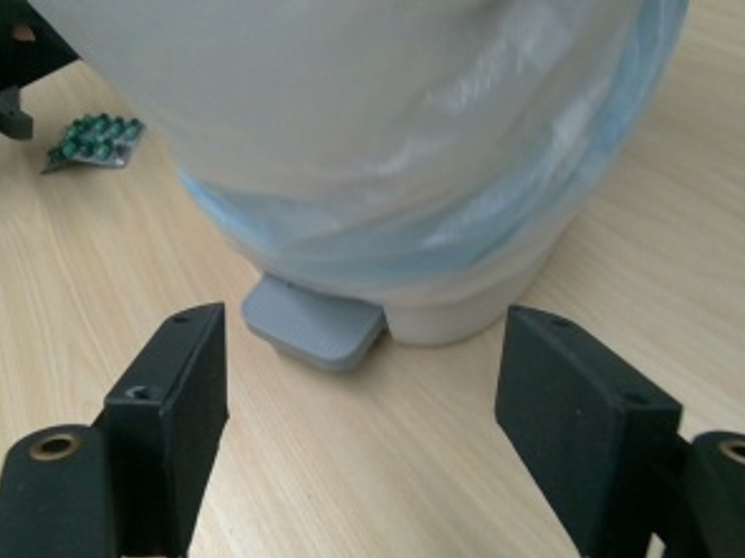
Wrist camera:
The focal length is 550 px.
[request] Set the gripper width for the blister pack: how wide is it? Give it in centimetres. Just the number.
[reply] 6.3
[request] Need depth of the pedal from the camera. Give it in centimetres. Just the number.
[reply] 25.6
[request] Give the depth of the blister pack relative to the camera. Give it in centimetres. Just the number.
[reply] 42.8
